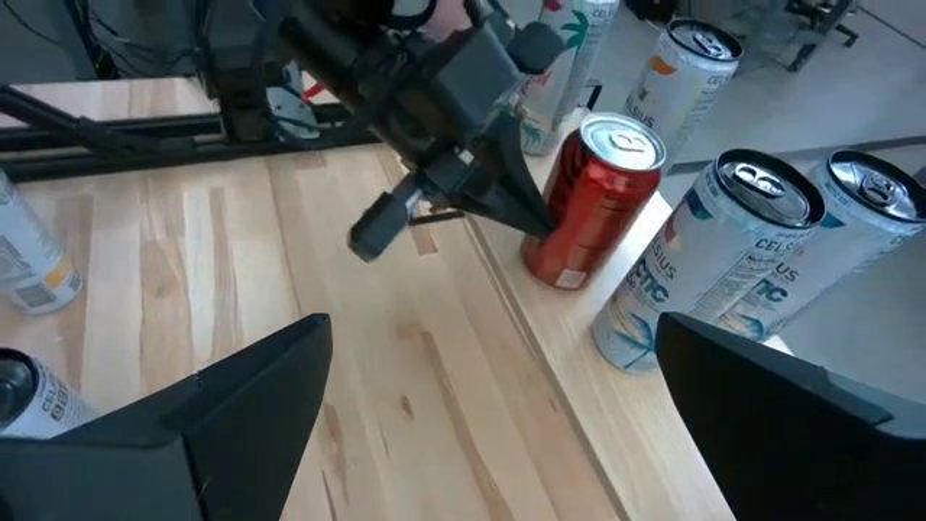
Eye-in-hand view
Question: Which direction, left or right, should a viewer glance to move from the red can at (602,183) over to the pale can at (747,216) in this picture?
Answer: right

Question: Is 'go right' good advice for getting the gripper to the lid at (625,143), judging by the camera view?
Answer: yes

Question: In the camera image, with column numbers increasing leftward, does the lid have a larger or smaller column number than the gripper?
Answer: smaller

Question: Poking the pale can at (747,216) so it moves toward the image's vertical centre line: left or right side?
Answer: right

